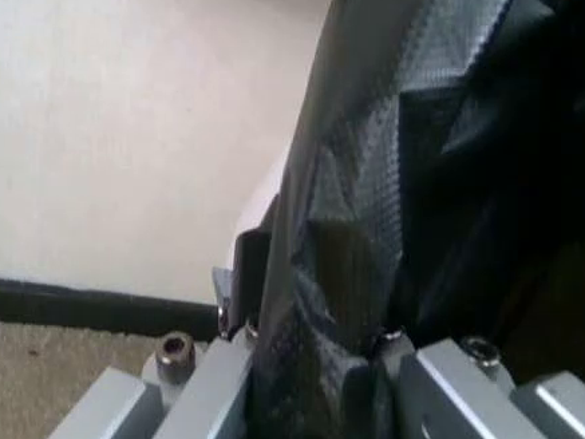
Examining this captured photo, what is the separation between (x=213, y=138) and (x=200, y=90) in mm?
43

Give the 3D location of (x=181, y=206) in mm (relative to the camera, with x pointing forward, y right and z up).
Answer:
(457, -119, 10)

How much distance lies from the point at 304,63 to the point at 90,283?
12.01 inches

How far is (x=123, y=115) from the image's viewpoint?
15.02 inches

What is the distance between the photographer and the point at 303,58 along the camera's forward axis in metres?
0.40

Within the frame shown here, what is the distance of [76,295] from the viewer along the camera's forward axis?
48.4 cm

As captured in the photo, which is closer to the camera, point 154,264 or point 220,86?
point 220,86

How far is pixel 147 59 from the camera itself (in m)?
0.36

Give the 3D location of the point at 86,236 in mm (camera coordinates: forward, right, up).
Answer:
(445, -219, -13)

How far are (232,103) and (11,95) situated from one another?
0.618 ft

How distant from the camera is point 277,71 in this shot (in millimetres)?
399

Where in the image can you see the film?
(320, 300)

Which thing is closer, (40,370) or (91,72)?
(91,72)

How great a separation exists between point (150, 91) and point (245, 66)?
8.6 cm

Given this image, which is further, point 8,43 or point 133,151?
point 133,151

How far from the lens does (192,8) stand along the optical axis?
347mm

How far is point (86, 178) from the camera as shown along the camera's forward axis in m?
0.41

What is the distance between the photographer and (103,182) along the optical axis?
1.363ft
